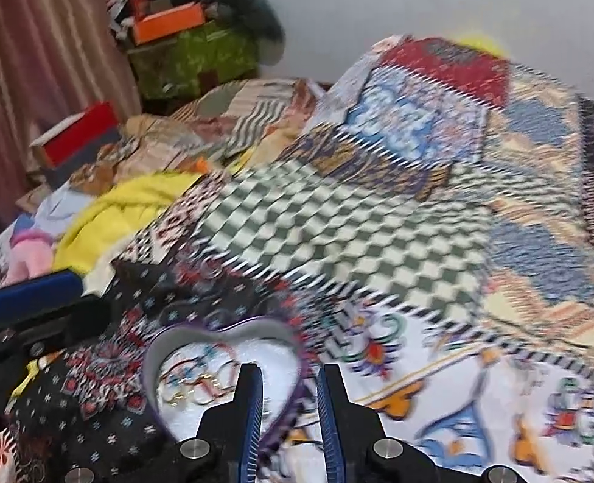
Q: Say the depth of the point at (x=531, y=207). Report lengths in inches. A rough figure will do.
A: 14 in
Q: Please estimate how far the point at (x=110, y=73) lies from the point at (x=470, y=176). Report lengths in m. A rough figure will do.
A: 1.67 m
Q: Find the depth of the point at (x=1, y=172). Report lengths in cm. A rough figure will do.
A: 125 cm
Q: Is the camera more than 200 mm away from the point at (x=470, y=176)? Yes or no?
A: Yes
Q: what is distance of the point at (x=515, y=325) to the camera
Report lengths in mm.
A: 218 mm
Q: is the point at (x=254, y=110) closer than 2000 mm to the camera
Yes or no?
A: Yes
